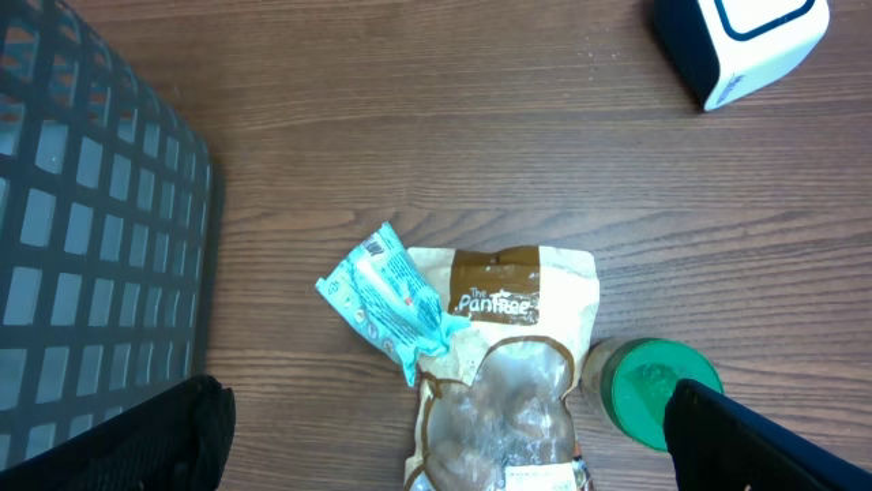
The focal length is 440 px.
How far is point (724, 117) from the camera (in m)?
0.38
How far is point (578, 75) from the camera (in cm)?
39.5
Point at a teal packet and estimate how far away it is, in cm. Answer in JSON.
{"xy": [376, 291], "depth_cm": 33.5}
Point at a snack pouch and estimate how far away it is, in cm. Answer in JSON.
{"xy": [495, 430], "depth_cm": 31.3}
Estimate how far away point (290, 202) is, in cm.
39.6
